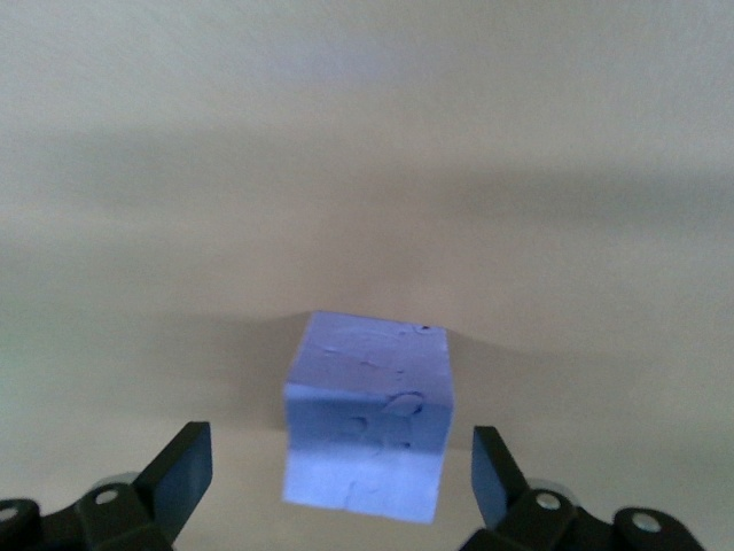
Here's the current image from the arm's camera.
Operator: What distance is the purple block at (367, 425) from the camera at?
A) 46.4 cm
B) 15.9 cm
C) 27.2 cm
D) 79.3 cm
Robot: B
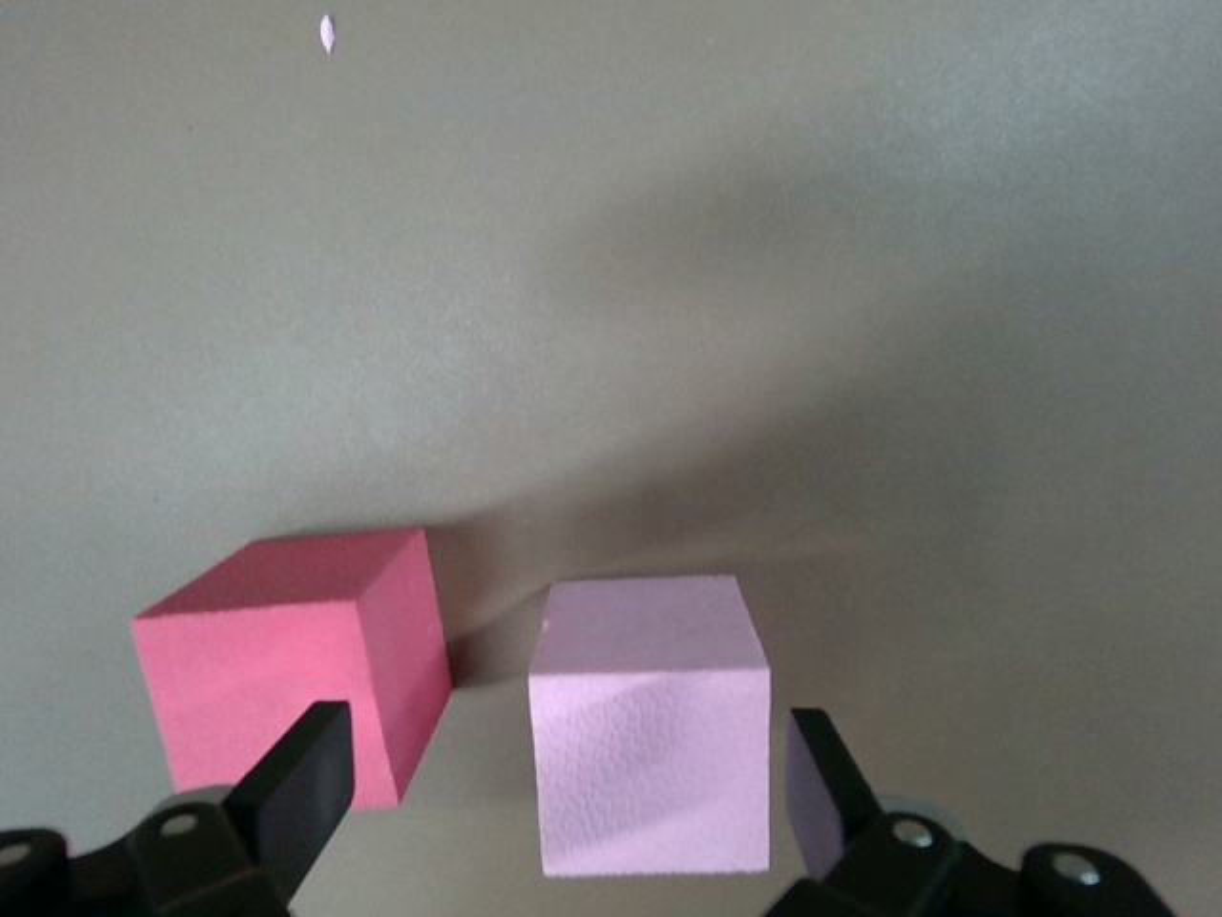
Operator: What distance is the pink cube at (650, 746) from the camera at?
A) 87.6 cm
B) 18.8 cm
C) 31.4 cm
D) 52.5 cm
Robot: B
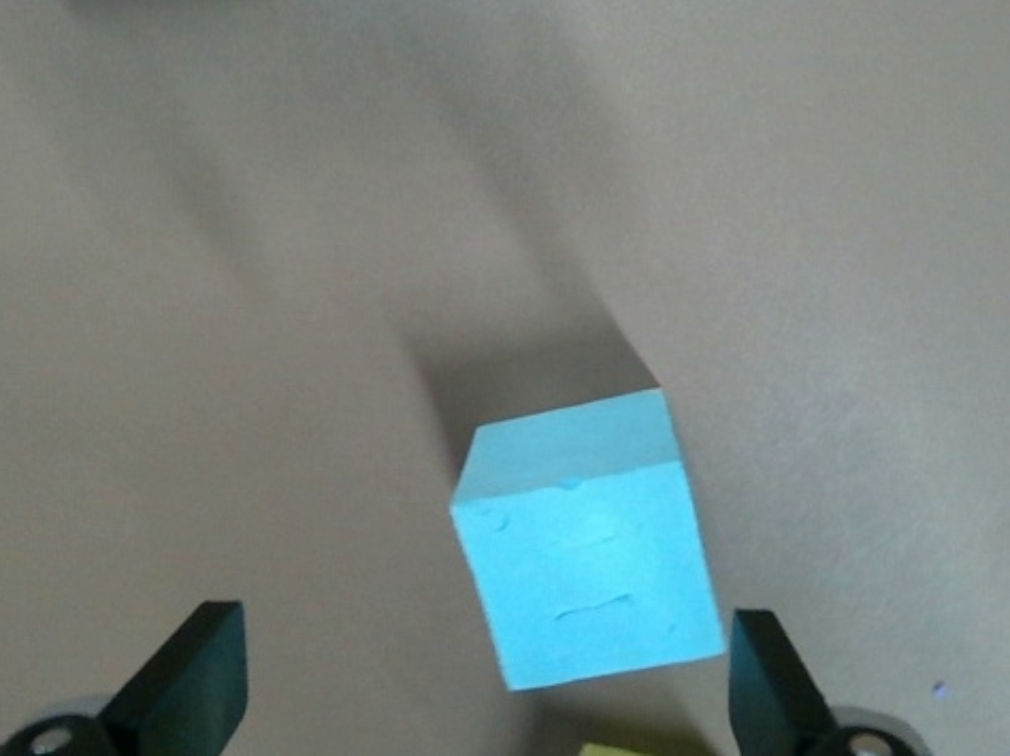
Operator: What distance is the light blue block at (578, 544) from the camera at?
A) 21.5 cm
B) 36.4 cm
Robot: A
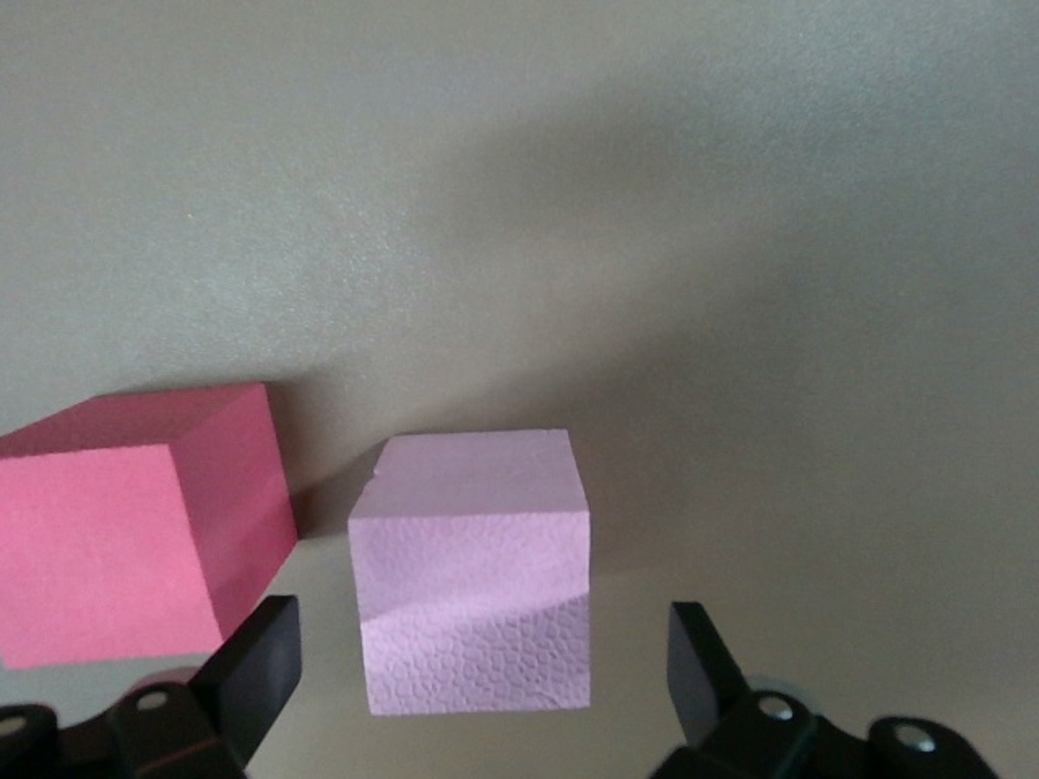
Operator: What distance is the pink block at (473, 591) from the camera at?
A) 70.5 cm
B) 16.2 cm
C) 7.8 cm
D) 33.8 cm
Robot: B
